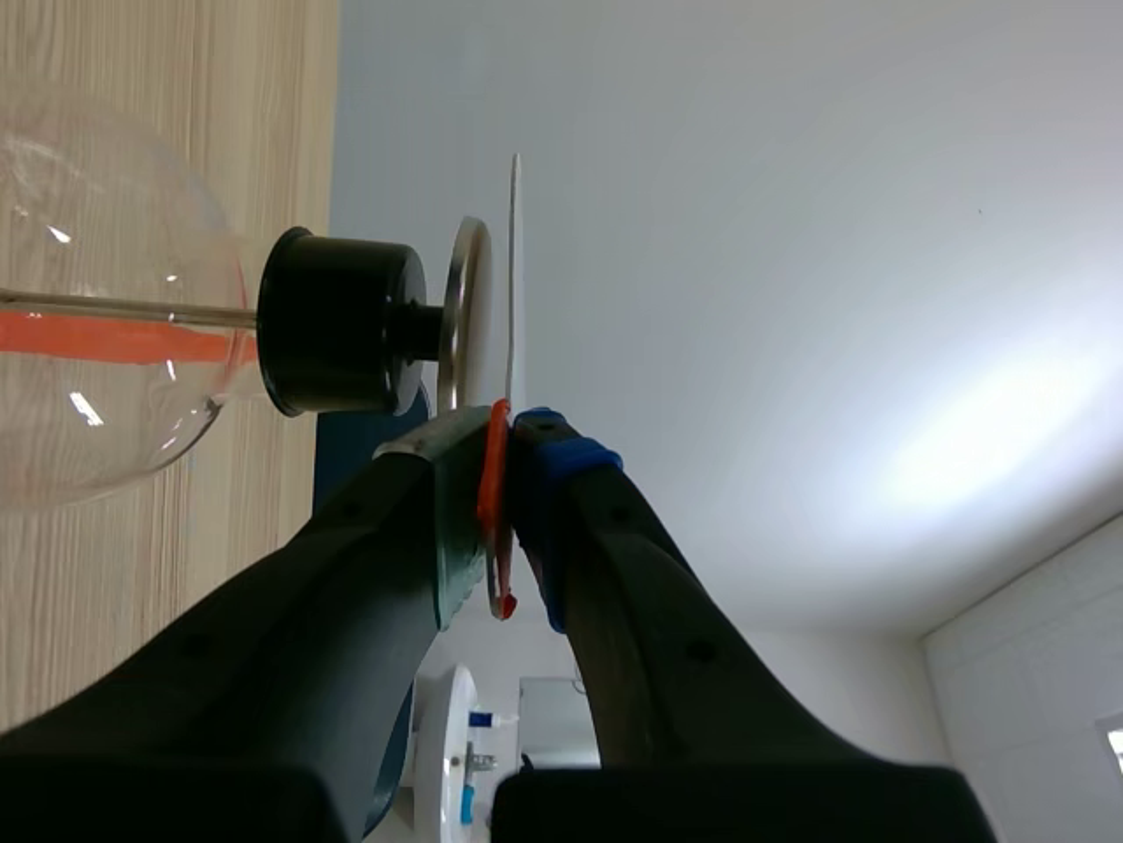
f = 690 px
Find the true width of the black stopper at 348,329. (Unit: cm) 4 cm
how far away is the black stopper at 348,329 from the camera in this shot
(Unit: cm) 13 cm
